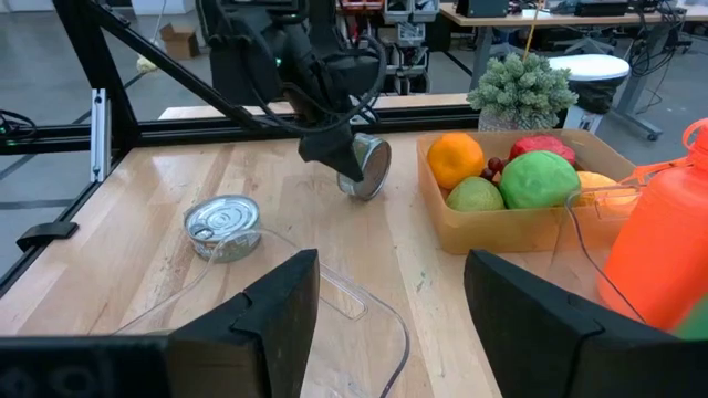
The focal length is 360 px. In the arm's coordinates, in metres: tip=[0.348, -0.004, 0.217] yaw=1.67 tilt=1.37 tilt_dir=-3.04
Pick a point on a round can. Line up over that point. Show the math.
Round can: at (372, 148)
Spot straight below the gripper: below the image
Gap right in the image ≈ 0.007 m
Gap up in the image ≈ 0.330 m
Image right, in the arm's axes = (cos(yaw), sin(yaw)) = (cos(1.67), sin(1.67)) = (-0.099, 0.995)
Image up, in the arm's axes = (-sin(yaw), cos(yaw)) = (-0.995, -0.099)
Move = gap right · image right + gap up · image up = 0.007 · (-0.099, 0.995) + 0.330 · (-0.995, -0.099) = (-0.329, -0.026) m
Target = tip + move = (0.348, -0.004) + (-0.329, -0.026) = (0.019, -0.030) m
Length of the move = √((-0.329)² + (-0.026)²) = 0.330 m
Lined up to begin with (within 0.02 m)? 0.330 ≥ 0.02, so no
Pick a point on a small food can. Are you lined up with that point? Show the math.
Small food can: at (222, 216)
Spot straight below the gripper: below the image
Gap right in the image ≈ -0.169 m
Gap up in the image ≈ 0.259 m
Image right, in the arm's axes = (cos(yaw), sin(yaw)) = (cos(1.67), sin(1.67)) = (-0.099, 0.995)
Image up, in the arm's axes = (-sin(yaw), cos(yaw)) = (-0.995, -0.099)
Move = gap right · image right + gap up · image up = -0.169 · (-0.099, 0.995) + 0.259 · (-0.995, -0.099) = (-0.241, -0.194) m
Target = tip + move = (0.348, -0.004) + (-0.241, -0.194) = (0.107, -0.198) m
Length of the move = √((-0.241)² + (-0.194)²) = 0.309 m
Lined up (within 0.02 m)? 0.309 ≥ 0.02, so no
